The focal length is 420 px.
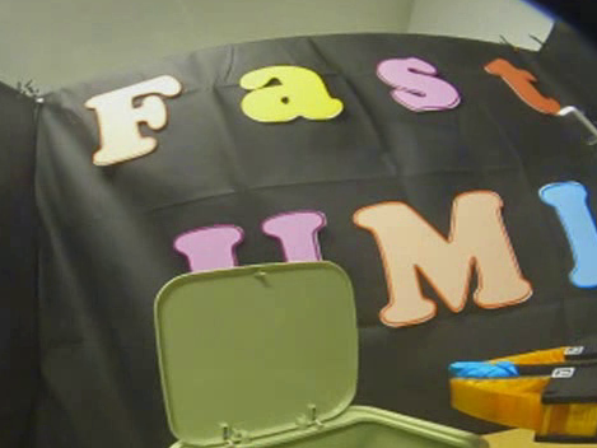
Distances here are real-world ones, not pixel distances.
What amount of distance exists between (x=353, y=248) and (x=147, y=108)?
62.8cm

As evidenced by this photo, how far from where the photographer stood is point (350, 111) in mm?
926

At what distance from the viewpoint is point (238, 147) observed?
893mm

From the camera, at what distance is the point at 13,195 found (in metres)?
0.78

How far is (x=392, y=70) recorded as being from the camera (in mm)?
970

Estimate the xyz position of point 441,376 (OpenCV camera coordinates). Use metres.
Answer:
(0.333, 0.322, 0.773)

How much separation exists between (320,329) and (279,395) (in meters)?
0.08

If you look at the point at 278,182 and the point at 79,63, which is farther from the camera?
the point at 79,63

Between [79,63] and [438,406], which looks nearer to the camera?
[438,406]

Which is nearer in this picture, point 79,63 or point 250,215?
point 250,215

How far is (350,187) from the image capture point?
2.818 ft

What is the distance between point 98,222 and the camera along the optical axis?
85.3 centimetres

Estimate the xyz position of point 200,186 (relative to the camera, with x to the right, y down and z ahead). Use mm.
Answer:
(-210, -94, 868)

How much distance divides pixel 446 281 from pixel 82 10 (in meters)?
1.45

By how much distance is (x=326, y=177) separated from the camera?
868mm

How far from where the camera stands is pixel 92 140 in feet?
3.04

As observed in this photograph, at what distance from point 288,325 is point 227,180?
1.890ft

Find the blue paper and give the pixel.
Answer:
(481,369)
